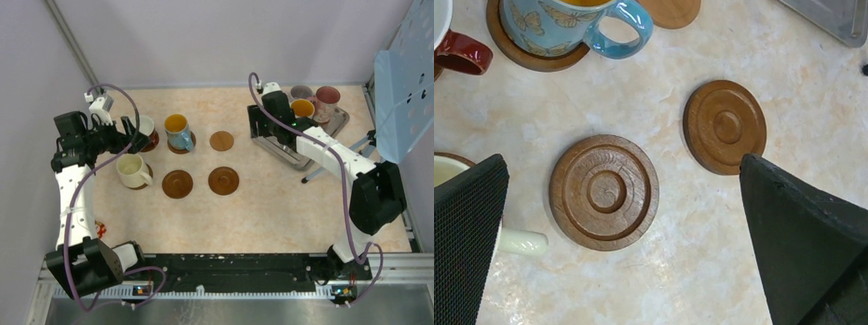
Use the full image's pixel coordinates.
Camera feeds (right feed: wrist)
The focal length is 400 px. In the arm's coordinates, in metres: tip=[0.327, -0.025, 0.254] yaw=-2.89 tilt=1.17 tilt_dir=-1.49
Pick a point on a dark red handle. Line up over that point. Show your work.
Dark red handle: pixel (463, 52)
Spot straight below the gripper: (526, 198)
Gap right in the picture ≈ -0.063 m
Gap up in the picture ≈ 0.096 m
Picture right, in the arm's axes = (cos(yaw), sin(yaw)) = (cos(-2.89), sin(-2.89)) = (-0.969, -0.249)
Picture up, in the arm's axes = (-sin(yaw), cos(yaw)) = (0.249, -0.969)
Move = gap right × picture right + gap up × picture up = -0.063 × (-0.969, -0.249) + 0.096 × (0.249, -0.969) = (0.085, -0.077) m
Goal = tip + move = (0.327, -0.025) + (0.085, -0.077) = (0.412, -0.102) m
Distance to move = √(0.085² + (-0.077)²) = 0.115 m
Lined up to begin with (within 0.02 m)? 0.115 ≥ 0.02, so no
